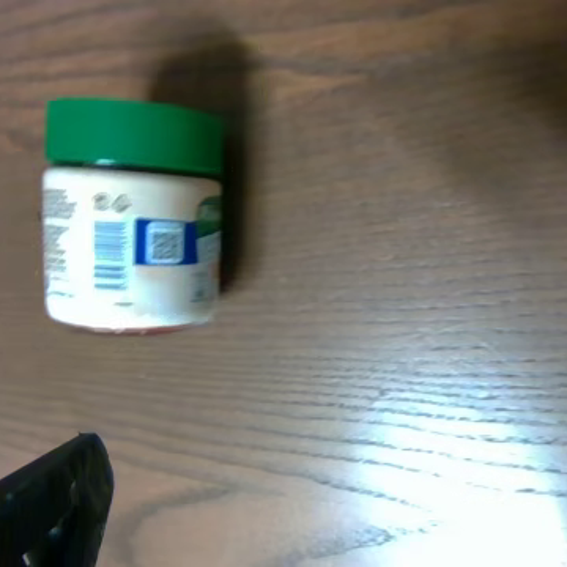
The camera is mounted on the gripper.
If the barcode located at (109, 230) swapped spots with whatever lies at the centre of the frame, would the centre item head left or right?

Left.

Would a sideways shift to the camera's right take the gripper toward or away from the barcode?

Away from.

